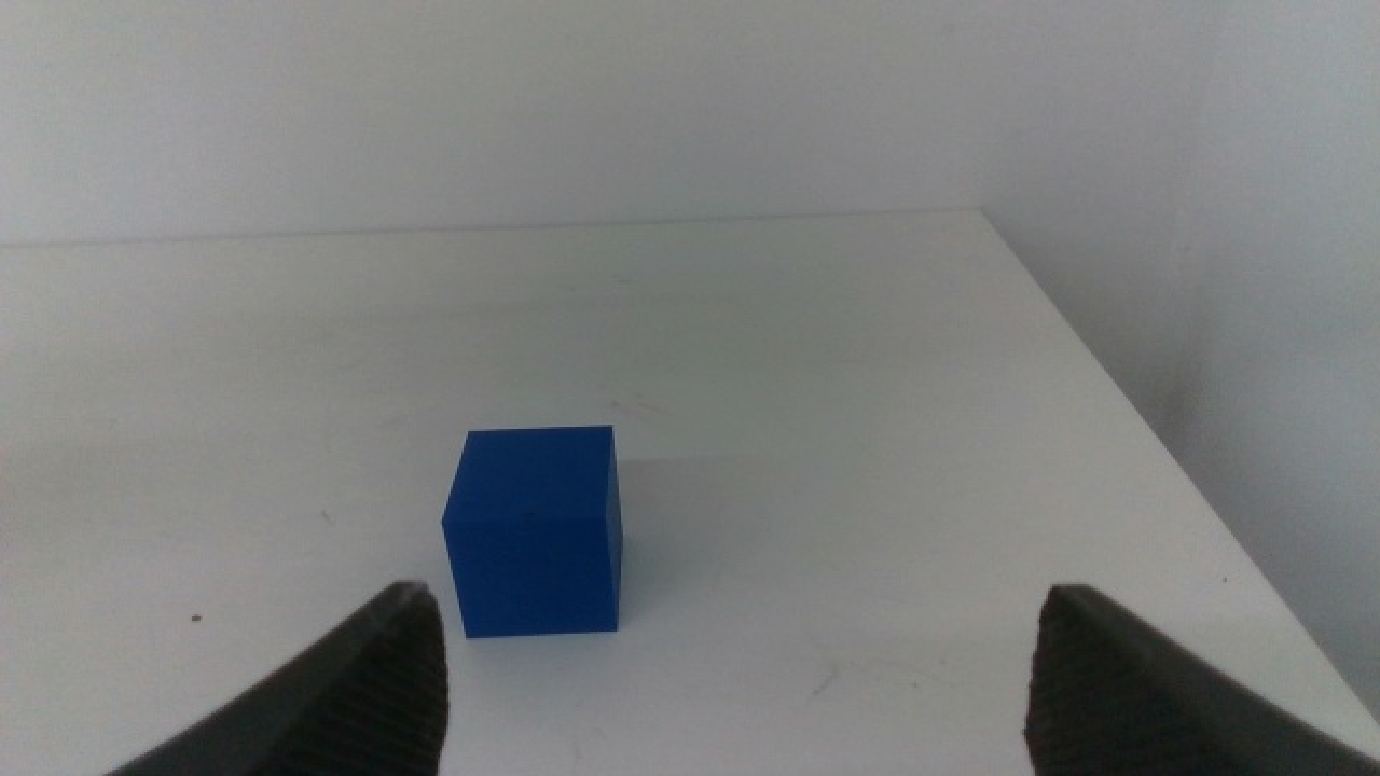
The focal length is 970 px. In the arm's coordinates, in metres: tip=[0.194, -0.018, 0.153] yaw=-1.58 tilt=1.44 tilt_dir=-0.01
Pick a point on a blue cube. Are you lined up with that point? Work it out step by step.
Blue cube: at (535, 531)
Where the gripper would land if lowered vertically: below the image
Error right in the image ≈ -0.055 m
Error up in the image ≈ 0.153 m
Image right, in the arm's axes = (cos(yaw), sin(yaw)) = (cos(-1.58), sin(-1.58)) = (-0.009, -1.000)
Image up, in the arm's axes = (-sin(yaw), cos(yaw)) = (1.000, -0.009)
Move = error right × image right + error up × image up = -0.055 × (-0.009, -1.000) + 0.153 × (1.000, -0.009) = (0.153, 0.054) m
Goal = tip + move = (0.194, -0.018) + (0.153, 0.054) = (0.347, 0.036) m
Distance to move = √(0.153² + 0.054²) = 0.162 m
Lined up (within 0.02 m)? 0.162 ≥ 0.02, so no
